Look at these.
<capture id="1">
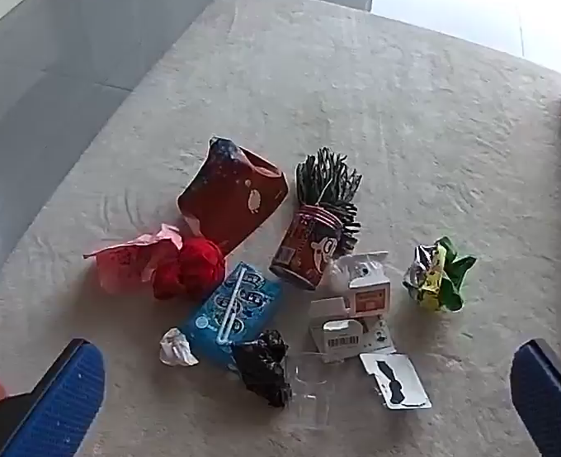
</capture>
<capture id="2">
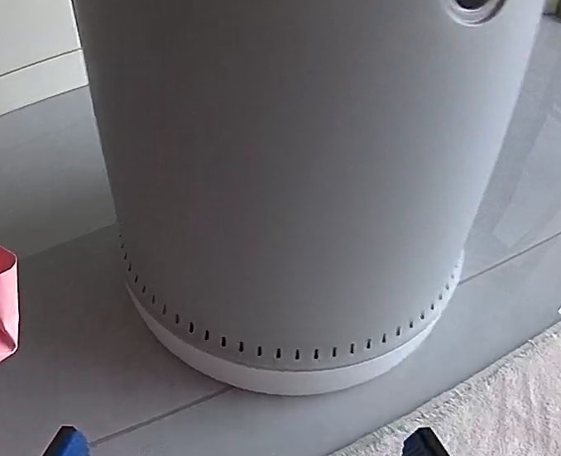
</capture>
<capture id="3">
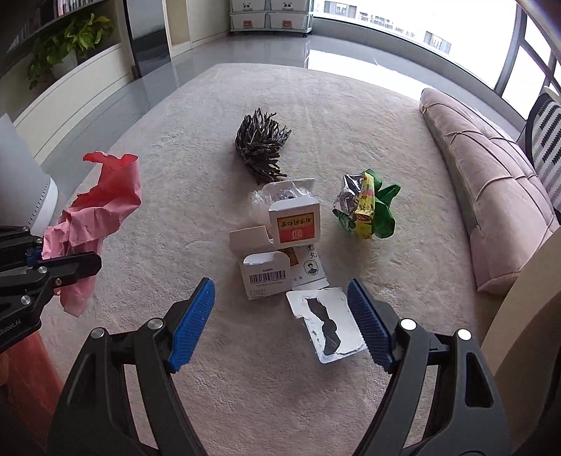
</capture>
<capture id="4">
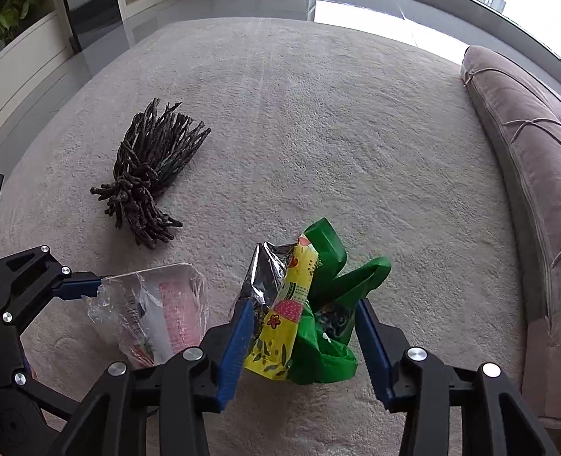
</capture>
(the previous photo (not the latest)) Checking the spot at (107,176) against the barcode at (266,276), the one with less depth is the spot at (107,176).
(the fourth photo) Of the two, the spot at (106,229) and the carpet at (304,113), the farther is the carpet at (304,113).
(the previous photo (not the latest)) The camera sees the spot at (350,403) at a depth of 16 centimetres.
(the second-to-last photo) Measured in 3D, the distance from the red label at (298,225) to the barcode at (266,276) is 6 centimetres.
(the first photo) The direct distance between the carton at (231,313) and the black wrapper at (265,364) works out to 8 centimetres.
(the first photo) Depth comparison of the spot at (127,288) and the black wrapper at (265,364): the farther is the spot at (127,288).
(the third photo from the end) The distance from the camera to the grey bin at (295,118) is 17 centimetres.
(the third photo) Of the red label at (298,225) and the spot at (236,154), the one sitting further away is the spot at (236,154).
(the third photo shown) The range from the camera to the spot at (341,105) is 47 centimetres.
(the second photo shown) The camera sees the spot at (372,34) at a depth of 15 centimetres.
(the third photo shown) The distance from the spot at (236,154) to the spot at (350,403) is 39 centimetres.
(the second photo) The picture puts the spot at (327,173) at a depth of 19 centimetres.
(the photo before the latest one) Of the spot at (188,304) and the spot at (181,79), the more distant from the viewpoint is the spot at (181,79).
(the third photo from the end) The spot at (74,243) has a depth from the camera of 39 centimetres.
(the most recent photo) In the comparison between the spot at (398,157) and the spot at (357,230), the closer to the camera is the spot at (357,230).
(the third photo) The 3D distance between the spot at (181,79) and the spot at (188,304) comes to 86 centimetres.
